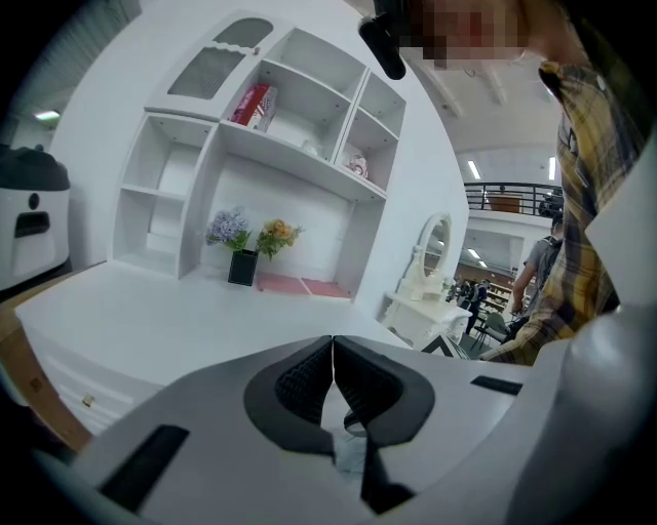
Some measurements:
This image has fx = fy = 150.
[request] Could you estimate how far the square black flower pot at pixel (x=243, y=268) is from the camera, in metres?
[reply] 0.508 metres
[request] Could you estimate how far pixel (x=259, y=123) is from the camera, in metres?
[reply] 0.419 metres
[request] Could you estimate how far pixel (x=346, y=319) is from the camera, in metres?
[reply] 0.521 metres
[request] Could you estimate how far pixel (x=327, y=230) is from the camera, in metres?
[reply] 0.816 metres
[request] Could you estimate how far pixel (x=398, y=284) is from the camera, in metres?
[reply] 1.231 metres
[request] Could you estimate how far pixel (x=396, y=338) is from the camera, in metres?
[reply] 0.467 metres
